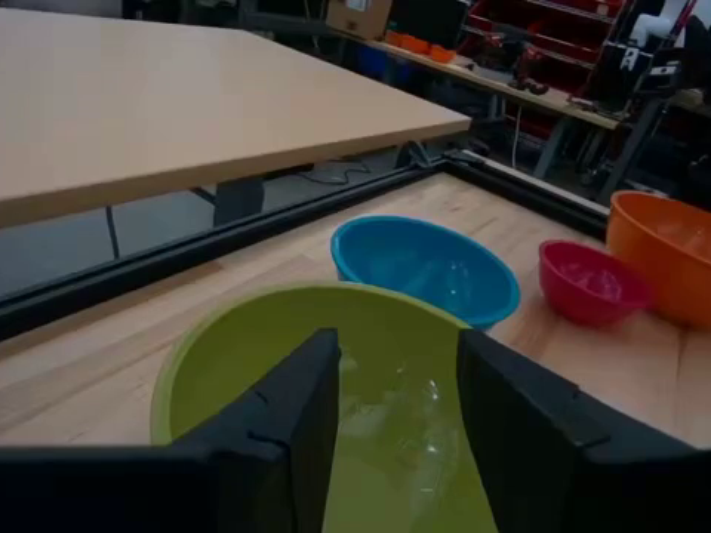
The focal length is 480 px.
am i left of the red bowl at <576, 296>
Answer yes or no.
yes
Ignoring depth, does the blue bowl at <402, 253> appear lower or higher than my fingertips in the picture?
higher
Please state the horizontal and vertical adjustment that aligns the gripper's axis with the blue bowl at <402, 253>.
22 mm to the right, then 78 mm down
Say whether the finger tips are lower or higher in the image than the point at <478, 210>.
lower
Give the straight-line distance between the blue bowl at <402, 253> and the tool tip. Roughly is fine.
329 mm
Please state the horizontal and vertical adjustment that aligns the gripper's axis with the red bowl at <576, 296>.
191 mm to the right, then 124 mm down
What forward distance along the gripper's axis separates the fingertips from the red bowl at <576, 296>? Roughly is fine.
326 mm
